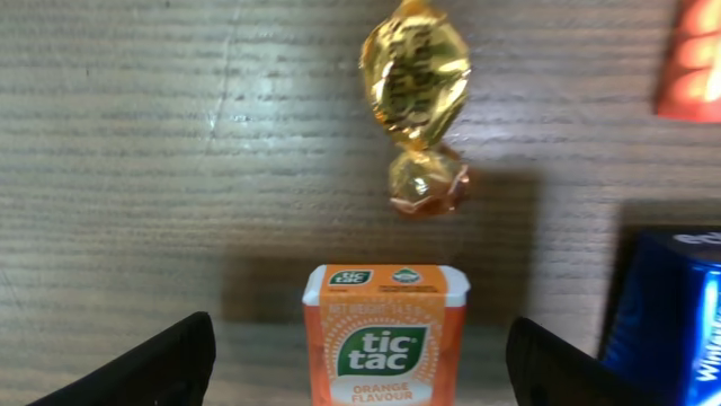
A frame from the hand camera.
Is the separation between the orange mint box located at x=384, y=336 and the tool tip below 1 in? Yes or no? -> Yes.
